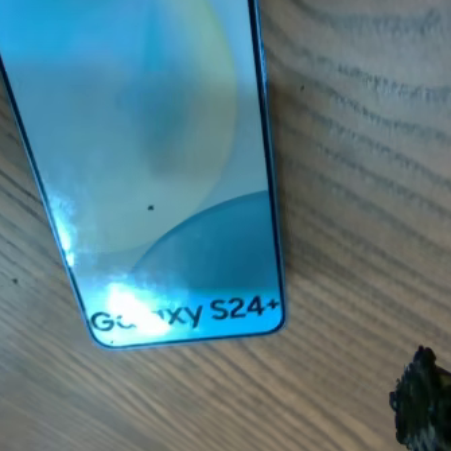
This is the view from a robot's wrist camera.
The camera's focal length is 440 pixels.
How far in front of the end effector tip, along its axis, is the phone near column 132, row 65? Give it in mm. No need to be exact.
Answer: around 59 mm
If you want to line up with the phone, is it a left or a right move?
Answer: left
